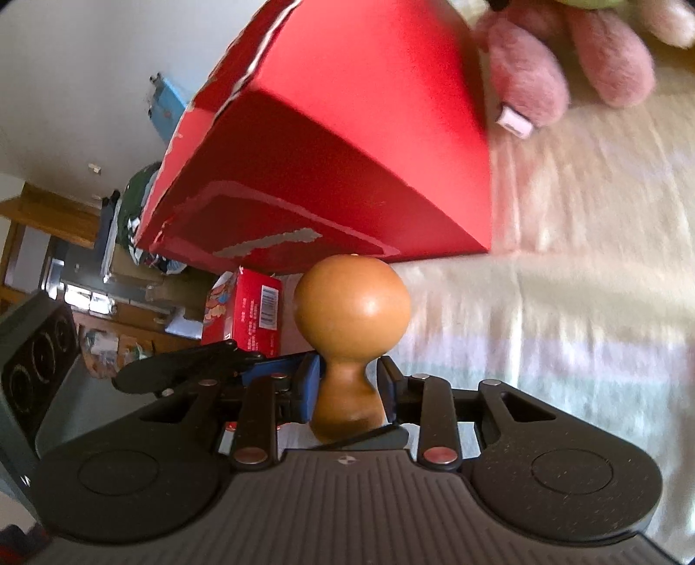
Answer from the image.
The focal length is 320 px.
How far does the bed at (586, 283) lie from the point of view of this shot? approx. 10.8 centimeters
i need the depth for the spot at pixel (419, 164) approx. 11.0 centimeters
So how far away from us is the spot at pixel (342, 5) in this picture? approx. 8.7 centimeters
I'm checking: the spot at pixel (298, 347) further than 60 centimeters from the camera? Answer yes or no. no
